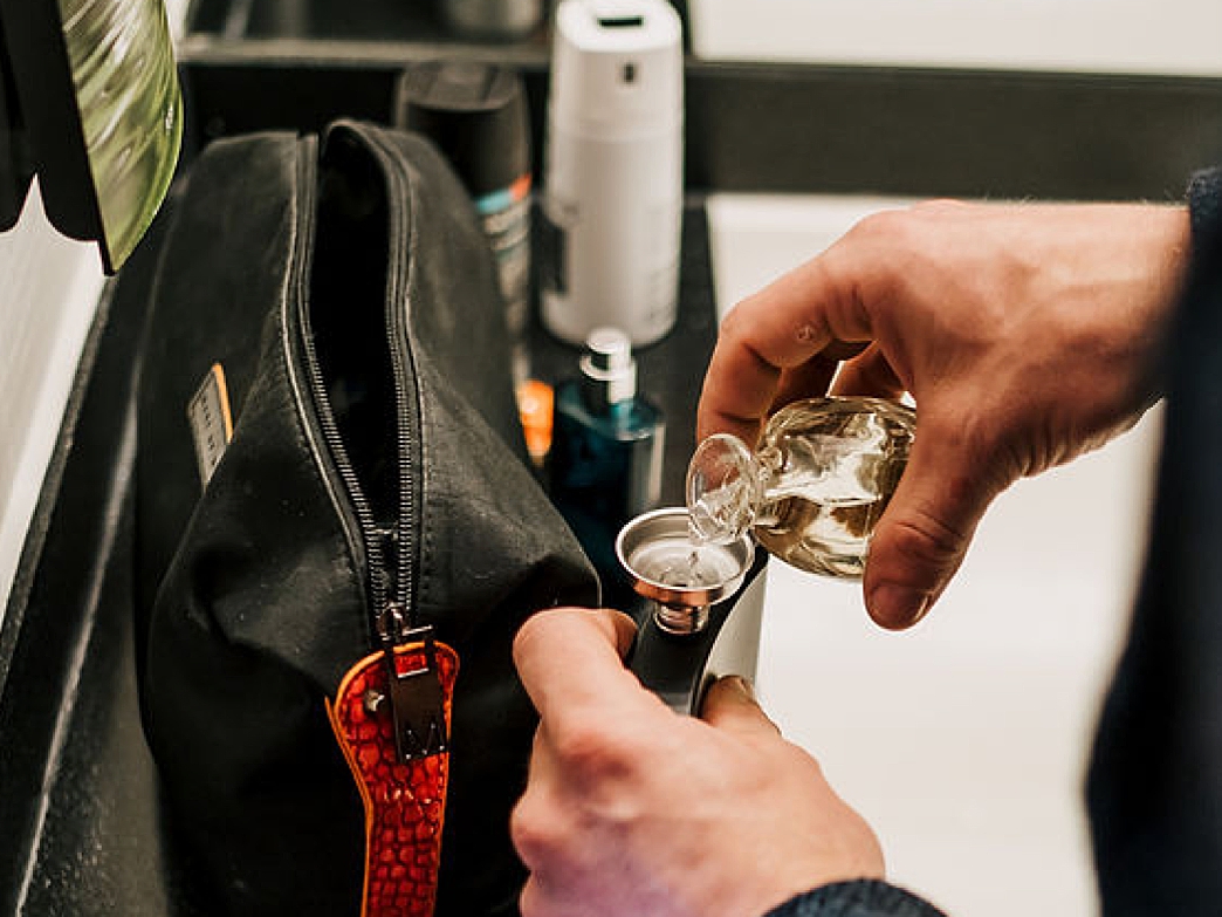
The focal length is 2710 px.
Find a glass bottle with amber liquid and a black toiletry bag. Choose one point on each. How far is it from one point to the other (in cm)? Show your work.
Glass bottle with amber liquid: pixel (804, 481), depth ≈ 78.0 cm
Black toiletry bag: pixel (338, 538), depth ≈ 69.5 cm
Gap across the image ≈ 12.7 cm
Depth gap = 78.0 - 69.5 = 8.5 cm
Distance = √(gap across the image² + depth gap²) = √(12.7² + 8.5²) = 15.3 cm
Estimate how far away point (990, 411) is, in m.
0.723
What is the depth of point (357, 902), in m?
0.742
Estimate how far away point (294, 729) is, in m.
0.701
